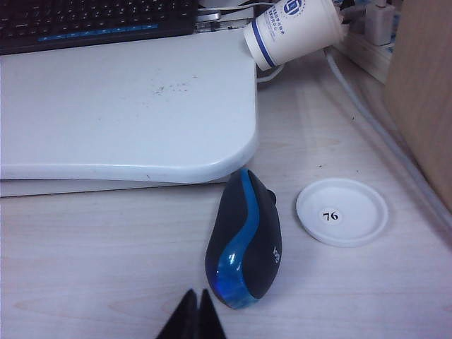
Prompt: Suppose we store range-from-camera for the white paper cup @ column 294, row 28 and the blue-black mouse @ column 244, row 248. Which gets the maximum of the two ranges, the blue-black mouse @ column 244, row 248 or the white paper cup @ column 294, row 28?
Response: The white paper cup.

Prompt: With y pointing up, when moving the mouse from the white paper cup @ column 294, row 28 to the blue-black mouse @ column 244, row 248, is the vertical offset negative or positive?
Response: Negative.

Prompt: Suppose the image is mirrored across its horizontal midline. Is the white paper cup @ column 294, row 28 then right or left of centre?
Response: Right.

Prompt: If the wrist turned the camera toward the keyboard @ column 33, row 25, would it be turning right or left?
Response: Left.

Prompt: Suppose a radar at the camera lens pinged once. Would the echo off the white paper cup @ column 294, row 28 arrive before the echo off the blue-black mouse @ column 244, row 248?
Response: No.

